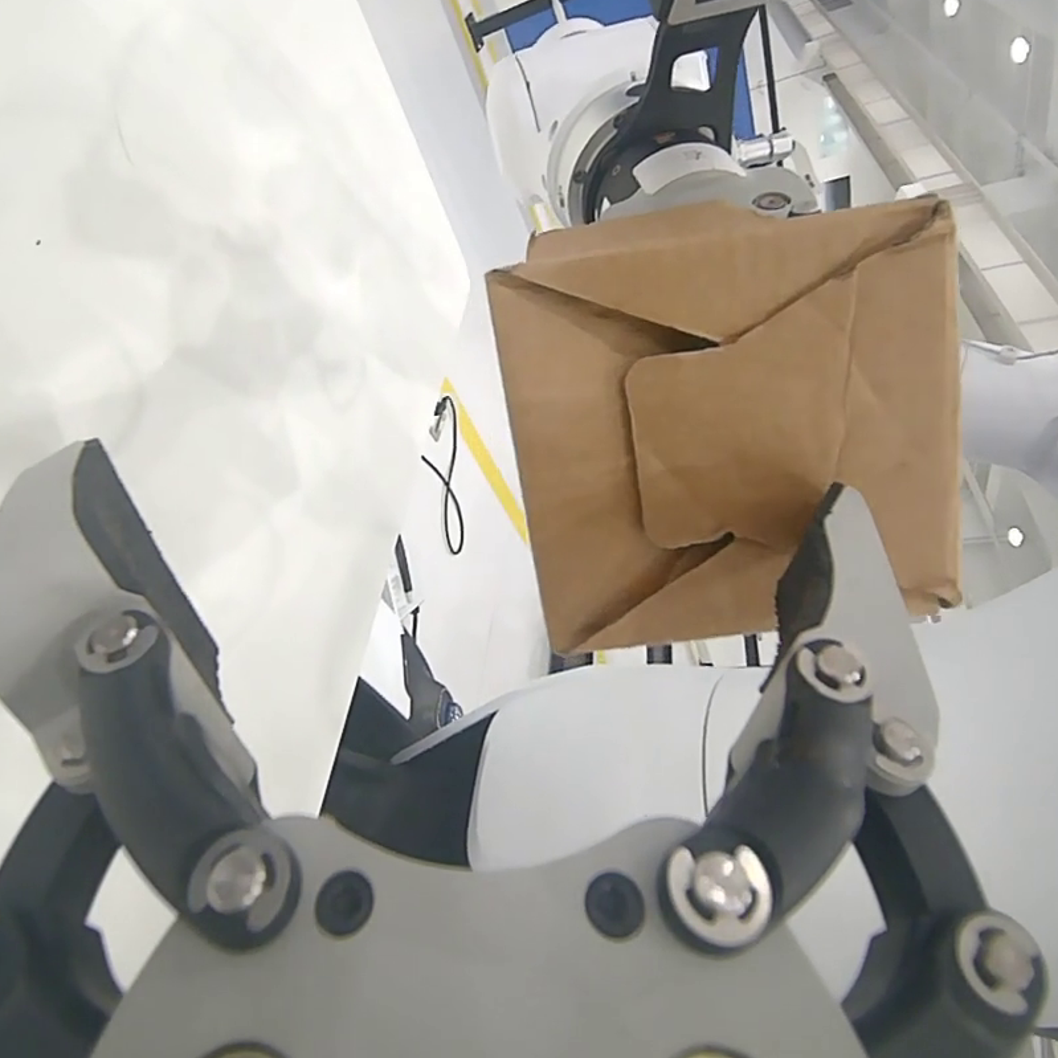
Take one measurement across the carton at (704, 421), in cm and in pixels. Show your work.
Real span ≈ 8.2 cm
Opposite edges: (515, 442), (959, 394)
Apparent span = √((959 − 515)² + (442 − 394)²) = 447 px
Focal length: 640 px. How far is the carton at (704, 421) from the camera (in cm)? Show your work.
Depth = focal length × real span / apparent span = 640 × 8.2 / 447 = 11.7 cm
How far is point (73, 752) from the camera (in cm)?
7.3
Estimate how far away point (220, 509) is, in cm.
31.9
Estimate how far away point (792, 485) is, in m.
0.124
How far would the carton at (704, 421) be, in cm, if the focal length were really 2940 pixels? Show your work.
Depth = focal length × real span / apparent span = 2940 × 8.2 / 447 = 53.9 cm
